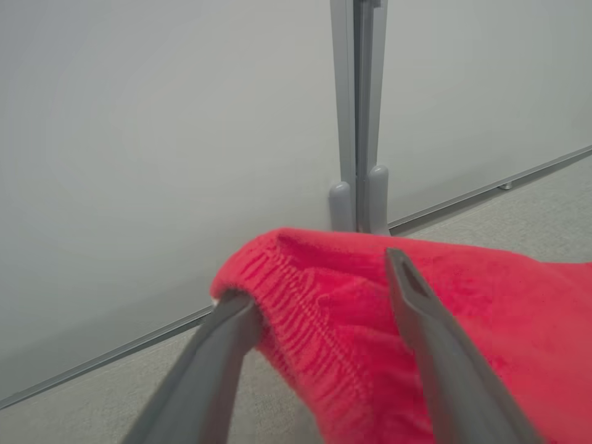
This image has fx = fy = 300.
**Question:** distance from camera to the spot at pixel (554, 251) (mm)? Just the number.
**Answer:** 203

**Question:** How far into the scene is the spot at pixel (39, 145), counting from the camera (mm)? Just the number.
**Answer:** 270

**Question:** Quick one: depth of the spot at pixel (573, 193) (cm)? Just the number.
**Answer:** 24.3

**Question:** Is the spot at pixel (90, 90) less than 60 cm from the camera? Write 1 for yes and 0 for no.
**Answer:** 1

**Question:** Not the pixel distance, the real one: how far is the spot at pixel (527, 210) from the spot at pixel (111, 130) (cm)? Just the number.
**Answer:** 36.8

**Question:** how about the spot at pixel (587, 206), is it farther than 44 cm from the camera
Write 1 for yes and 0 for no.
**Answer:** 0

